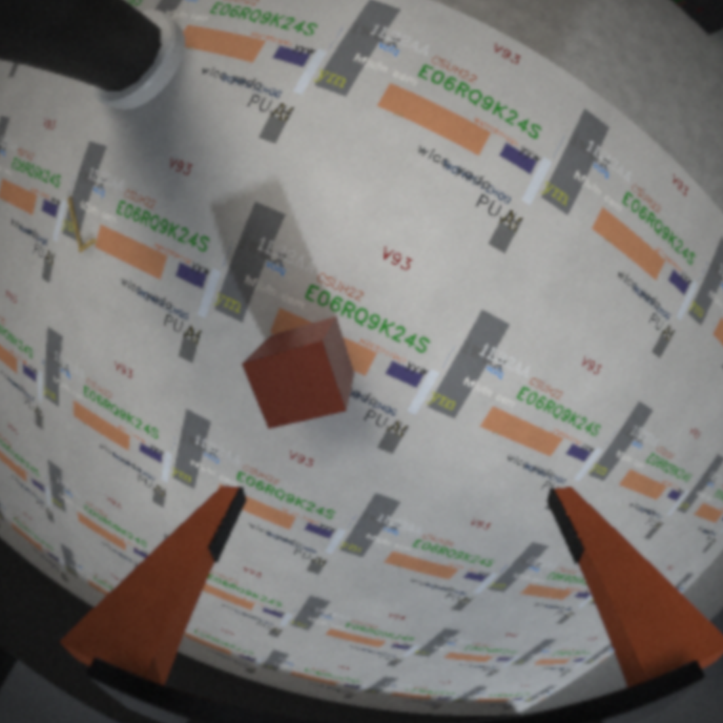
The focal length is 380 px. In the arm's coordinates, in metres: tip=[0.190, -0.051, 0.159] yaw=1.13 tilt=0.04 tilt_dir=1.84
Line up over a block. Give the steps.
Block: at (302, 374)
Spot straight below the gripper: (390, 350)
Gap right in the picture ≈ -0.054 m
Gap up in the picture ≈ 0.006 m (as if seen from straight overhead; perspective puts the point's pixel below the landing spot)
Picture right, in the arm's axes = (cos(yaw), sin(yaw)) = (cos(1.13), sin(1.13)) = (0.427, 0.904)
Picture up, in the arm's axes = (-sin(yaw), cos(yaw)) = (-0.904, 0.427)
Move = gap right · picture right + gap up · picture up = -0.054 · (0.427, 0.904) + 0.006 · (-0.904, 0.427) = (-0.028, -0.046) m
Goal = tip + move = (0.190, -0.051) + (-0.028, -0.046) = (0.162, -0.097) m
Length of the move = √((-0.028)² + (-0.046)²) = 0.054 m
Already lined up (within 0.02 m)? 0.054 ≥ 0.02, so no
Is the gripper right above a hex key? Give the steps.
Hex key: at (77, 229)
Spot straight below the gripper: (390, 350)
Gap right in the picture ≈ -0.277 m
Gap up in the picture ≈ 0.117 m
Picture right, in the arm's axes = (cos(yaw), sin(yaw)) = (cos(1.13), sin(1.13)) = (0.427, 0.904)
Picture up, in the arm's axes = (-sin(yaw), cos(yaw)) = (-0.904, 0.427)
Move = gap right · picture right + gap up · picture up = -0.277 · (0.427, 0.904) + 0.117 · (-0.904, 0.427) = (-0.224, -0.200) m
Goal = tip + move = (0.190, -0.051) + (-0.224, -0.200) = (-0.034, -0.251) m
Length of the move = √((-0.224)² + (-0.200)²) = 0.300 m
Lined up (within 0.02 m)? 0.300 ≥ 0.02, so no
